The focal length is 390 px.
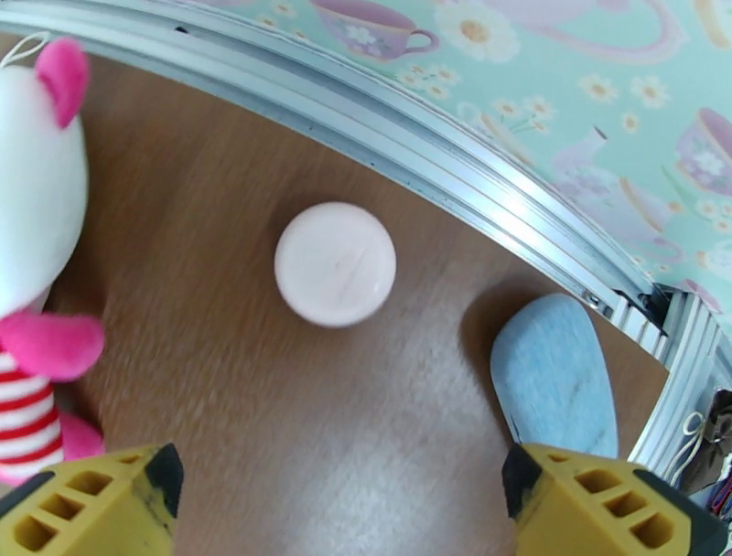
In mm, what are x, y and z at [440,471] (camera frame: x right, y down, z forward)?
(49, 104, 188)

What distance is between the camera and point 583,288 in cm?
21.7

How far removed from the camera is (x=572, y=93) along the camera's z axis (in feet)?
0.440

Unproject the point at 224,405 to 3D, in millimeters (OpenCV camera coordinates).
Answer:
(-60, 60, 171)

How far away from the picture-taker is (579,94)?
132mm

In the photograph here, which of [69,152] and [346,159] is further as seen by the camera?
[346,159]

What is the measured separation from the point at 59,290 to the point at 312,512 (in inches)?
7.08

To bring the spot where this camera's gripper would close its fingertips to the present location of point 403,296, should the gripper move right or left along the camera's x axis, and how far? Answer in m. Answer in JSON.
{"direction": "right", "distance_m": 0.022}

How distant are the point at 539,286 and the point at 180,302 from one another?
0.178 m

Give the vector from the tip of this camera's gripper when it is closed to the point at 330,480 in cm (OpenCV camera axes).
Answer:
(-1.3, 5.5, 9.1)

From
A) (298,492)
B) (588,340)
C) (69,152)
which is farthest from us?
(298,492)

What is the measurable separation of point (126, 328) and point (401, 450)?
0.150 metres

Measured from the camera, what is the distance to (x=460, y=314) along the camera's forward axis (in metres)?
0.180

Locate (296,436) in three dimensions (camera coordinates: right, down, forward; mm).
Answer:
(-26, 76, 177)

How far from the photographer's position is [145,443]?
6.61 inches

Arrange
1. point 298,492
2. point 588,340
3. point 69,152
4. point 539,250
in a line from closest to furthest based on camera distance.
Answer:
point 69,152
point 588,340
point 298,492
point 539,250

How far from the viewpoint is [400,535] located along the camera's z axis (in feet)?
0.624

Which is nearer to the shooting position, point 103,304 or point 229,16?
point 103,304

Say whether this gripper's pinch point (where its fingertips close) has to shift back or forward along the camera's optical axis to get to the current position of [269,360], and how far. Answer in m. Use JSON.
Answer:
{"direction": "forward", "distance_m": 0.082}

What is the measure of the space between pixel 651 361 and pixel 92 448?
1.159 ft

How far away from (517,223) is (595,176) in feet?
0.197

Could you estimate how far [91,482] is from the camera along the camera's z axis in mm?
65

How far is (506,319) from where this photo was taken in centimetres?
18.4

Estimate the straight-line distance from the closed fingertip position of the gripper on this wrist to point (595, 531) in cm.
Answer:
6.1

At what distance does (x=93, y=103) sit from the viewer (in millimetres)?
148

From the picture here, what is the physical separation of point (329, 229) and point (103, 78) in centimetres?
15.0

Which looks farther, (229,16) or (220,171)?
(229,16)
